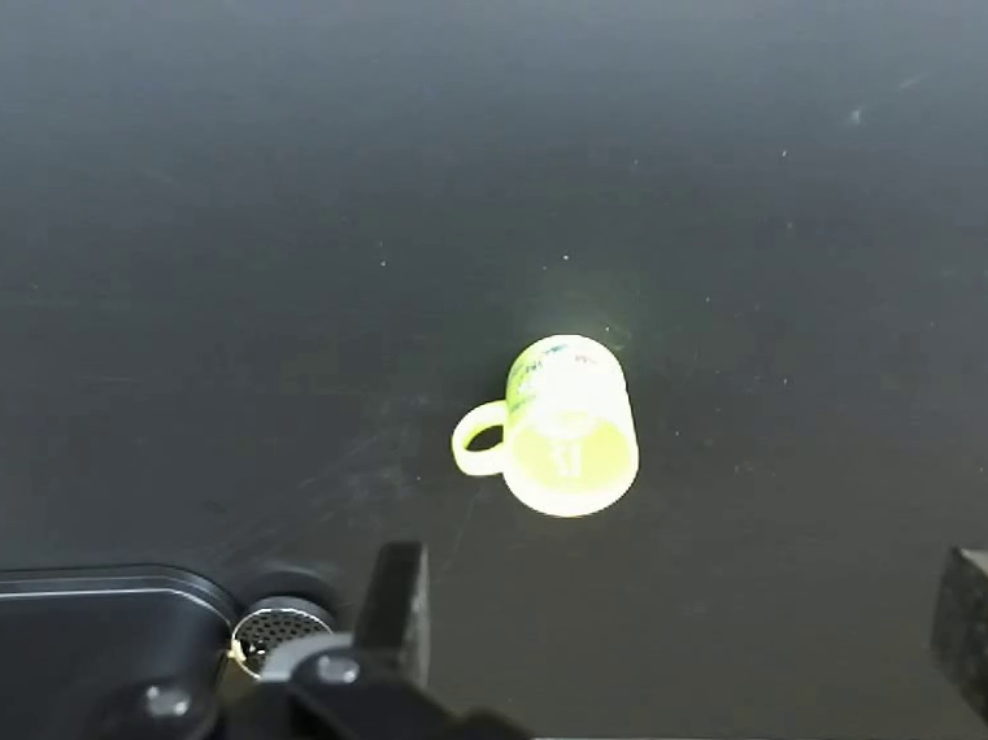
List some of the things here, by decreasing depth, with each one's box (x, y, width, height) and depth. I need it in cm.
1. round metal mesh object: [230, 597, 102, 79]; 78.7 cm
2. yellow mug: [452, 335, 187, 182]; 65.4 cm

